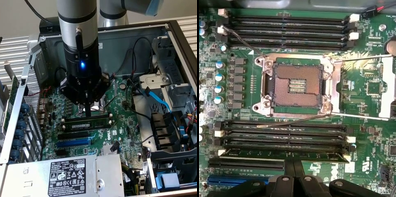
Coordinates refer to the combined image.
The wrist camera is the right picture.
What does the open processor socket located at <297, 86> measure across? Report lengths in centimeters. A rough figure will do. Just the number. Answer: 9
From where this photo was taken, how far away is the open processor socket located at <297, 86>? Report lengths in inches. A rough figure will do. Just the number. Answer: 8
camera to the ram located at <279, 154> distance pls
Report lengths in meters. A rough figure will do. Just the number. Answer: 0.19
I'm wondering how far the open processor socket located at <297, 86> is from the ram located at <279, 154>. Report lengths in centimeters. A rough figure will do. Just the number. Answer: 8
